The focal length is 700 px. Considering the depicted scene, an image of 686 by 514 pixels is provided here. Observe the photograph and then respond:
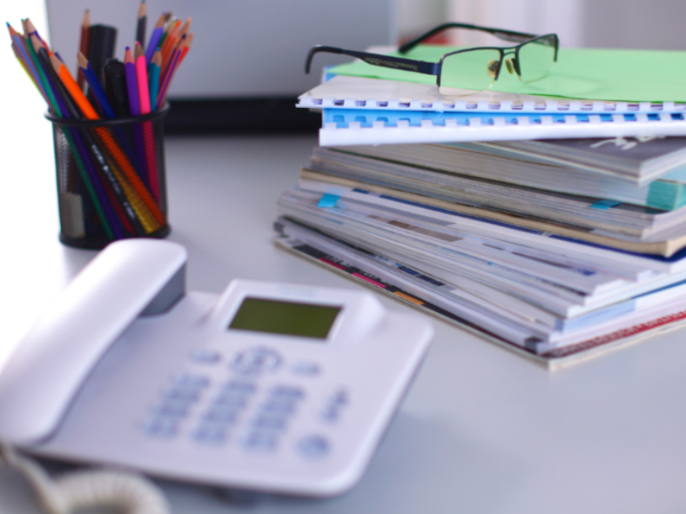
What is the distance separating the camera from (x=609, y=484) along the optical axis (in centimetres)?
34

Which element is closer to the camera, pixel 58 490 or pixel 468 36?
pixel 58 490

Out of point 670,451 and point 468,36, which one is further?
point 468,36

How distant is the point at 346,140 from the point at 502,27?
1361 millimetres

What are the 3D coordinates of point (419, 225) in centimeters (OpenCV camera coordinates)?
(6, -2, 55)

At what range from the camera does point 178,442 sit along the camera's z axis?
301 mm

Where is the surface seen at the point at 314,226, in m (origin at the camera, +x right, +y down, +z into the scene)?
(-0.03, -0.03, 0.64)

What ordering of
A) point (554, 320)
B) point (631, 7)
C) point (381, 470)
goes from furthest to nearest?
point (631, 7), point (554, 320), point (381, 470)

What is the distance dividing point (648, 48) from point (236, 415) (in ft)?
5.01

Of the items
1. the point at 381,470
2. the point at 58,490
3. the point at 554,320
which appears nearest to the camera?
the point at 58,490

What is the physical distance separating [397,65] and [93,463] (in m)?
0.38

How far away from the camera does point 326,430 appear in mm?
300

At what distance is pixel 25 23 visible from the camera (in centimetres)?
54

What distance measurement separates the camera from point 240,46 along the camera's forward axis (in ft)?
3.12

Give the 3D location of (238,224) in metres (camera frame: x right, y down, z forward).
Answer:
(-0.10, -0.03, 0.70)

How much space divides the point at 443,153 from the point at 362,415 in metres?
0.30

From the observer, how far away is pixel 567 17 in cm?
157

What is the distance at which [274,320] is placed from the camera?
0.38 meters

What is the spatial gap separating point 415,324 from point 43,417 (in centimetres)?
18

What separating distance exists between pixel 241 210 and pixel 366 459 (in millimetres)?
478

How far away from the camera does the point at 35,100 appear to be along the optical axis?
1138 mm

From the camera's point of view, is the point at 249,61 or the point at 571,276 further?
the point at 249,61

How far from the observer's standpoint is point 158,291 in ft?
1.25
